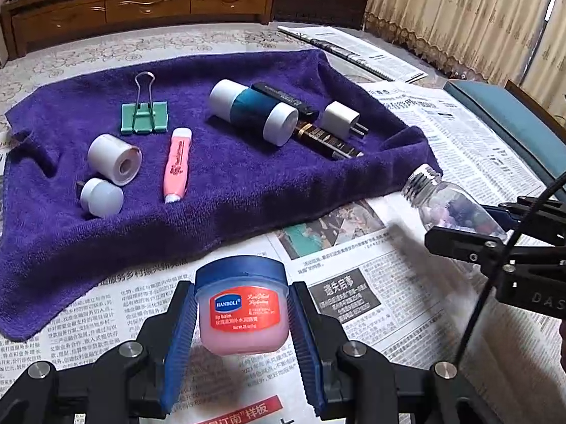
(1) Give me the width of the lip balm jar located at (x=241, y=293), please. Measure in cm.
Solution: Maybe 3.2 centimetres.
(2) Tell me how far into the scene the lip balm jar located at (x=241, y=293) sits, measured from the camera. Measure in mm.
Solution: Around 108 millimetres.
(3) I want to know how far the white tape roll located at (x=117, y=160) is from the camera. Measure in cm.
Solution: Somewhere near 20.1 centimetres.
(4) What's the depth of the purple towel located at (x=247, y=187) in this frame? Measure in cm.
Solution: Estimated at 18.3 centimetres.
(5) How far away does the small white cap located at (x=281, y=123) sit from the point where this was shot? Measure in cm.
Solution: Its depth is about 24.3 centimetres.
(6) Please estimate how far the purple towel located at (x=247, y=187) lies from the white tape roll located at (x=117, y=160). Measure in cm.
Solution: Around 9.3 centimetres.
